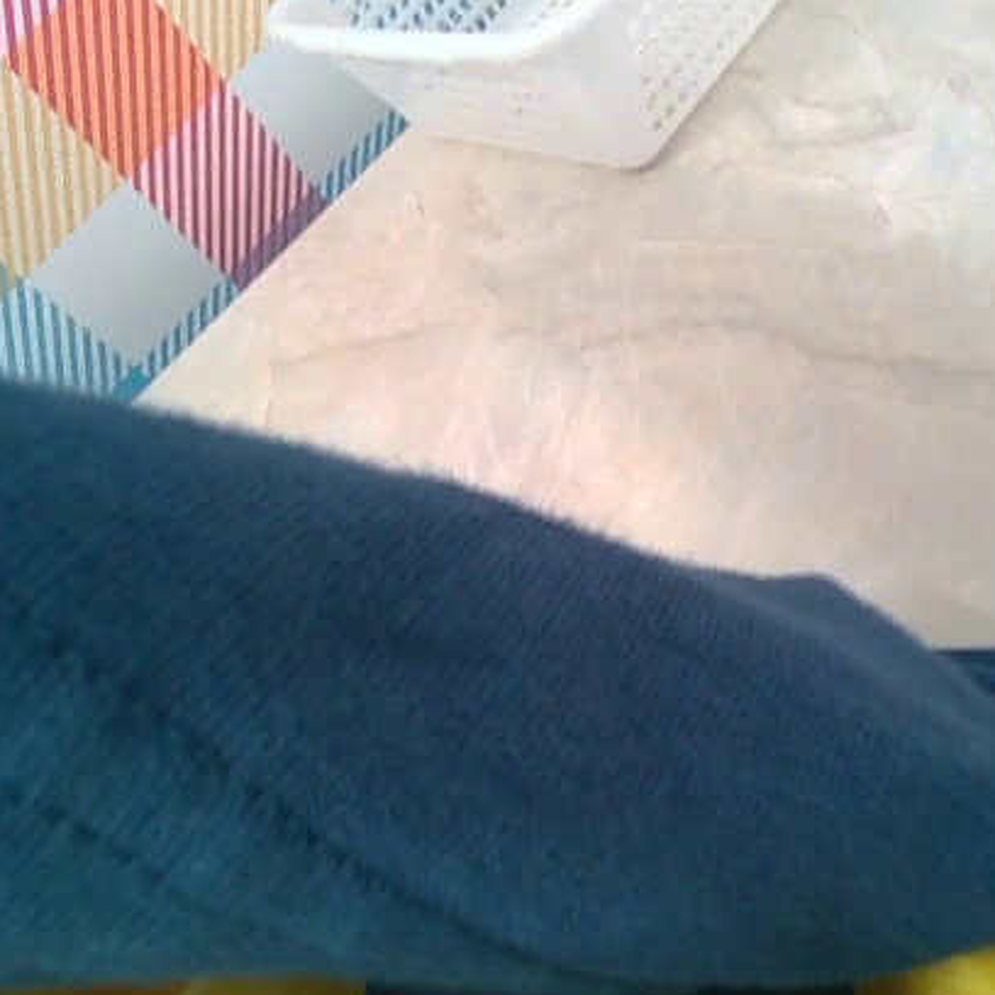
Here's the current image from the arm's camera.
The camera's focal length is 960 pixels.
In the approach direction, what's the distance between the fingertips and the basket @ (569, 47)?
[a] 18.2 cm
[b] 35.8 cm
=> [b]
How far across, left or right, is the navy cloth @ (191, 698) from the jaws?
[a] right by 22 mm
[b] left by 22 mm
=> [b]
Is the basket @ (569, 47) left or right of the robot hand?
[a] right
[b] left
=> [b]
